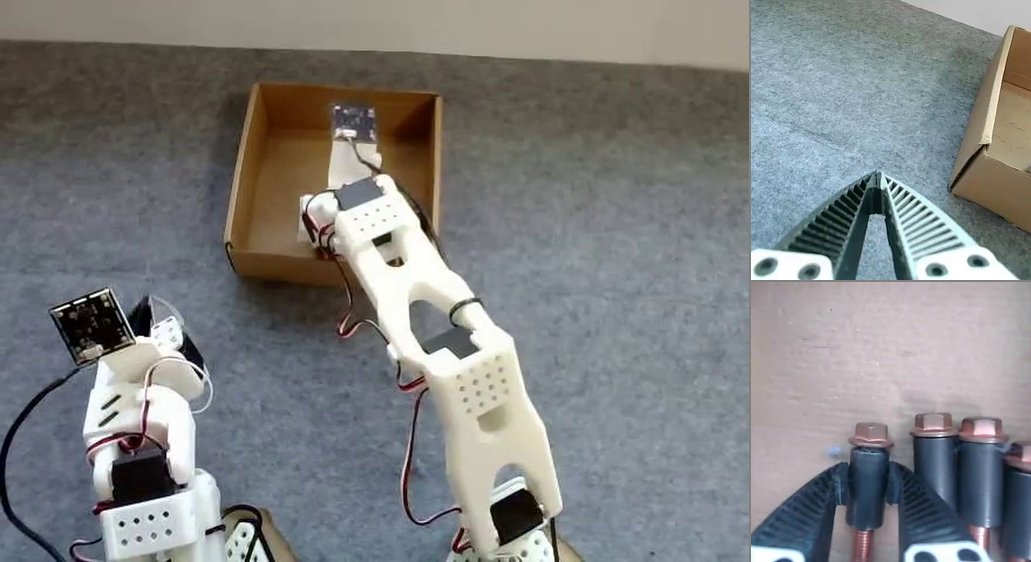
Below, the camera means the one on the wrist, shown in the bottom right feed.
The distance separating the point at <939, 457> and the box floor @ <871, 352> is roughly 6.8 cm.
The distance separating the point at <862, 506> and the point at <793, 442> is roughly 6.4 cm.
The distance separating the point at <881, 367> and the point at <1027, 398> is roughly 7.5 cm.
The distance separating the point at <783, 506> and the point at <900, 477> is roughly 4.7 cm.
